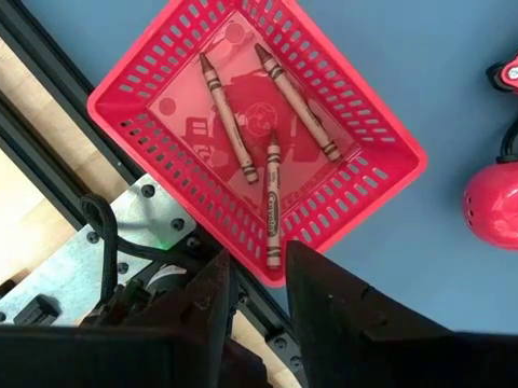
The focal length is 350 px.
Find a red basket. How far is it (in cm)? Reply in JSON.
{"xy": [342, 108], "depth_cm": 20.6}
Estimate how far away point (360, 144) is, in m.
0.226
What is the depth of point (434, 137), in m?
0.232
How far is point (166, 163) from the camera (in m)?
0.210
